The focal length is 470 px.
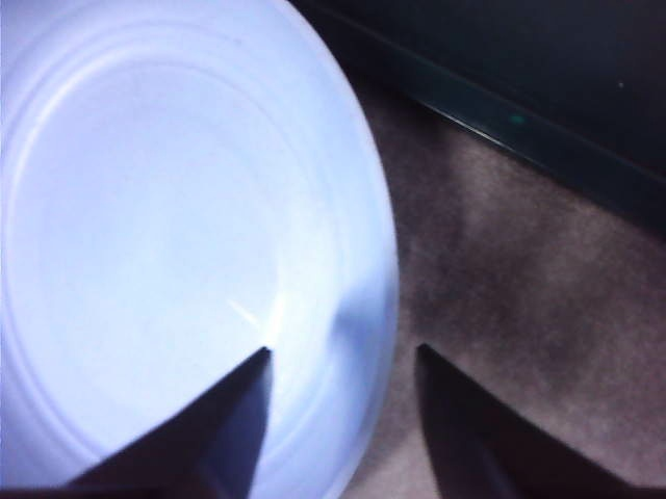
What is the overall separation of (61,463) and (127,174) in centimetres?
10.6

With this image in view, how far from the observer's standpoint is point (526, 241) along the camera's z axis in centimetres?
11.8

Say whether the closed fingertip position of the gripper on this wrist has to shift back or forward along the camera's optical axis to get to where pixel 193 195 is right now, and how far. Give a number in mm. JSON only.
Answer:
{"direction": "forward", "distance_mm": 25}

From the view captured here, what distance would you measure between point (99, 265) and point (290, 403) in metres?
0.09

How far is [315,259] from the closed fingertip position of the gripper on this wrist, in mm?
29

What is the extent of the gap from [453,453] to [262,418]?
1.77 inches

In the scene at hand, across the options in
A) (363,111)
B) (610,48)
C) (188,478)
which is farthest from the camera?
(363,111)

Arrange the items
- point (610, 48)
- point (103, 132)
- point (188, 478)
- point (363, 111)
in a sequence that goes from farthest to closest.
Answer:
point (103, 132)
point (363, 111)
point (610, 48)
point (188, 478)

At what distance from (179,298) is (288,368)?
0.147 feet

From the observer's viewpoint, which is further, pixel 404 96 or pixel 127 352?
pixel 127 352

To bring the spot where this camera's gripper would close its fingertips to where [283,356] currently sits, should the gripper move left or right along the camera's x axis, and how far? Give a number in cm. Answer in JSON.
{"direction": "left", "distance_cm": 1.8}

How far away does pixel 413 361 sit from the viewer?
0.428 feet

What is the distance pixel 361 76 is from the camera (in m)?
0.13

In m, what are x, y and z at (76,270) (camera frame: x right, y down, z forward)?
(-0.095, 0.008, 0.169)

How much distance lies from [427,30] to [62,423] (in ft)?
0.59

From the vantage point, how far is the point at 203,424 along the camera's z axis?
82 millimetres

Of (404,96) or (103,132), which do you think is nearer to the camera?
(404,96)

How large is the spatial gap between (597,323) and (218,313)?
106 millimetres

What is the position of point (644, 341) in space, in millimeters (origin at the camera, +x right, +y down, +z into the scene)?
(70, 22, 109)

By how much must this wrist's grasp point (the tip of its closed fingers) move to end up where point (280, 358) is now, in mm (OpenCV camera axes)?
(-19, 3, 16)

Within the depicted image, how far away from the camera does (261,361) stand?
0.11 m

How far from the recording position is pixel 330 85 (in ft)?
0.38

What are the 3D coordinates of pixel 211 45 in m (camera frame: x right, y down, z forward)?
(-0.038, -0.060, 0.139)

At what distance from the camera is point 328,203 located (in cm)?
12.7

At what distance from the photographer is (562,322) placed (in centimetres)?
11.6

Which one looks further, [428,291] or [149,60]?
[149,60]

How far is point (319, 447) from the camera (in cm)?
12.1
